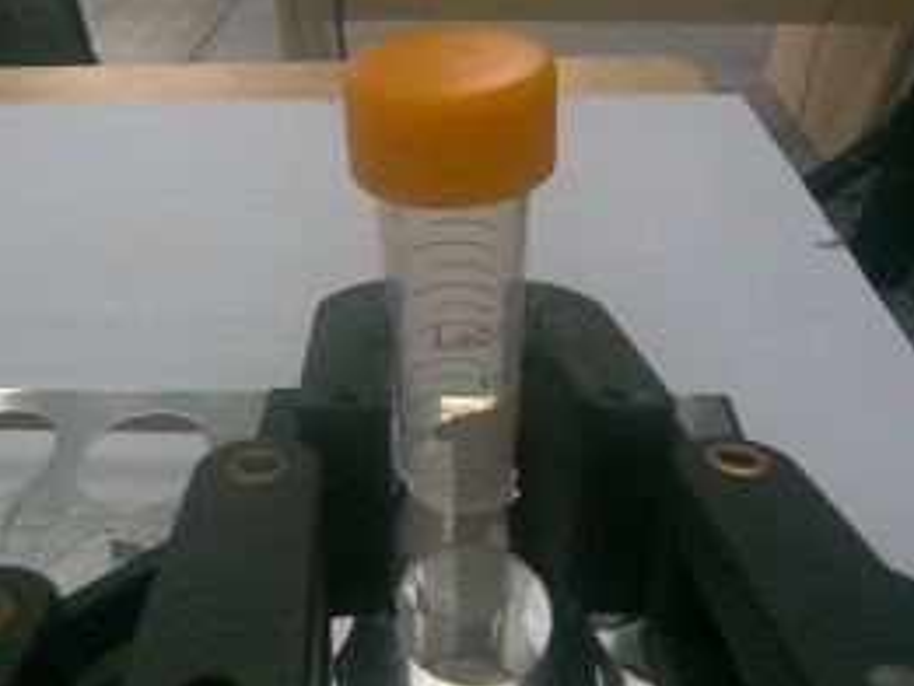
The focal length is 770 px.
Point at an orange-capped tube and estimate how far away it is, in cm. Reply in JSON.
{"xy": [446, 85], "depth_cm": 6.1}
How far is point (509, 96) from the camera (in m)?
0.062
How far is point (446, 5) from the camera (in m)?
1.437
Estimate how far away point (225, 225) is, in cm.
29.5
